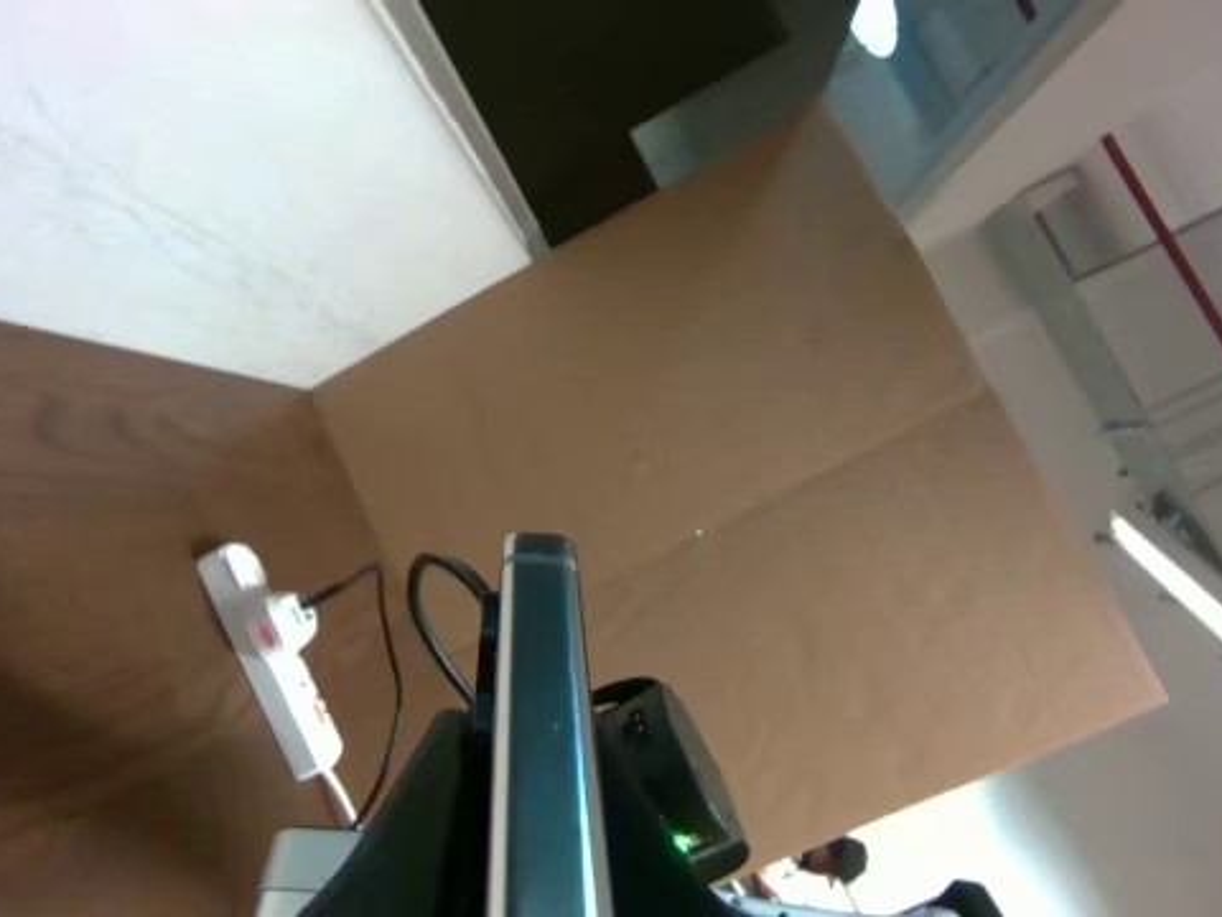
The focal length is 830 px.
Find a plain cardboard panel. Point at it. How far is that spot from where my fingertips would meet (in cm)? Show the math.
Where the fingertips would meet: pixel (515, 751), depth ≈ 9.5 cm
Plain cardboard panel: pixel (721, 411), depth ≈ 102.8 cm
Forward = object depth − fingertip depth = 102.8 − 9.5 = 93.3 cm
Right of the fingertips ≈ 24.7 cm
Down from the fingertips ≈ -9.3 cm
Total distance = √(forward² + right² + down²) = √(93.3² + 24.7² + (-9.3)²) = 97.0 cm
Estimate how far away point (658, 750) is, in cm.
26.8
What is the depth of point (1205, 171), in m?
2.46
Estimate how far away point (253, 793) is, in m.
0.62
